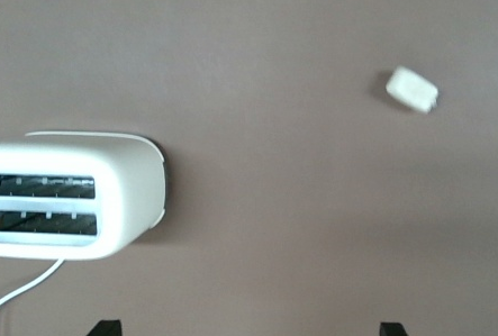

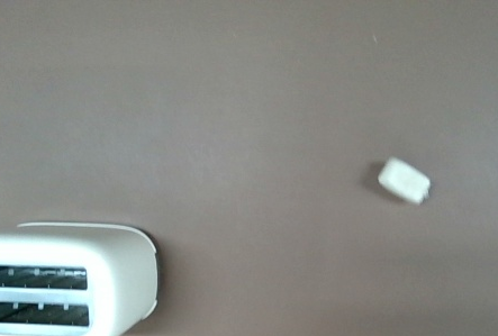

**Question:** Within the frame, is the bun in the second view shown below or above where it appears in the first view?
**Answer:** below

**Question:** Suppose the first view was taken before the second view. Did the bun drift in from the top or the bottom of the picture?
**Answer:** the top

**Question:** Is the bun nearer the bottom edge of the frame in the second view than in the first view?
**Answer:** yes

